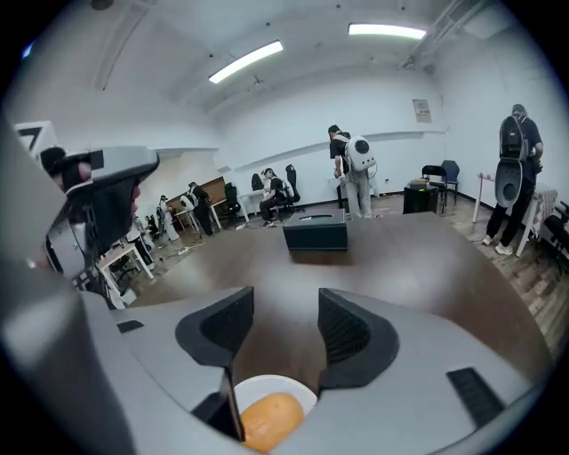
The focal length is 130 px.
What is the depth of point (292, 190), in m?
3.17
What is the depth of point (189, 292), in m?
0.38
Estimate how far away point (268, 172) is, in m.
3.10
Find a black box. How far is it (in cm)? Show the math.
Pixel: (316, 235)
Endpoints: (284, 233), (347, 230)
Apparent size = sqrt((347 - 284)^2 + (233 - 230)^2) = 63 px
Real size: about 20.4 cm
Depth = focal length * real size / apparent size = 130 * 20.4 / 63 = 42.1 cm
